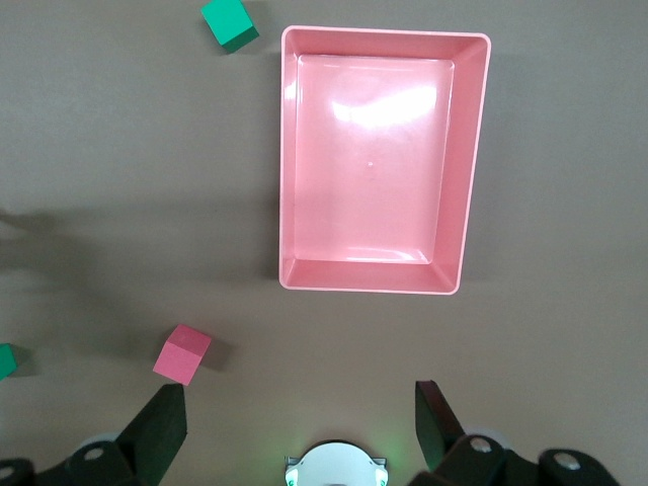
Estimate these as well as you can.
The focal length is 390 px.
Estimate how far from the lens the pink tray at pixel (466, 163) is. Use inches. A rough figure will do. 20 inches
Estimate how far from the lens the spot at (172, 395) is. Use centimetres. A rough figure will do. 14 centimetres
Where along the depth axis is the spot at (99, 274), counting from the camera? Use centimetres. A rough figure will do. 63 centimetres
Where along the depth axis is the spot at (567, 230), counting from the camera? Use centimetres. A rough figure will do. 60 centimetres
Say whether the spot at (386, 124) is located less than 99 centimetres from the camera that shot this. yes
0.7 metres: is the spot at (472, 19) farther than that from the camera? no
